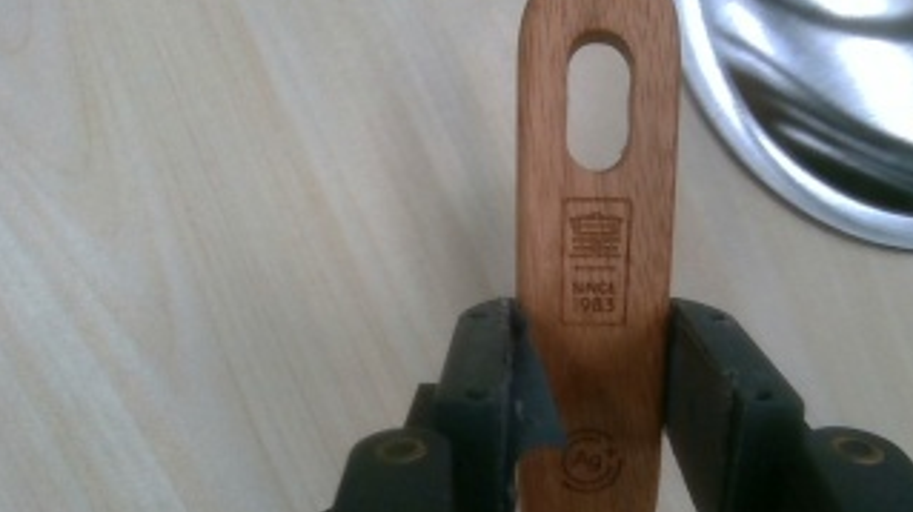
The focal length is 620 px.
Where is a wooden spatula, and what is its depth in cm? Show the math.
Location: (593, 213)
Edges: (522, 305), (668, 307)
Apparent size = sqrt((668 - 522)^2 + (307 - 305)^2) = 146 px
True size: about 2.0 cm
Depth = focal length * true size / apparent size = 620 * 2.0 / 146 = 8.5 cm
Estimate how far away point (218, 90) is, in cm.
14.3
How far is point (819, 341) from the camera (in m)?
0.164
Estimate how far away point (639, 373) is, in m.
0.088
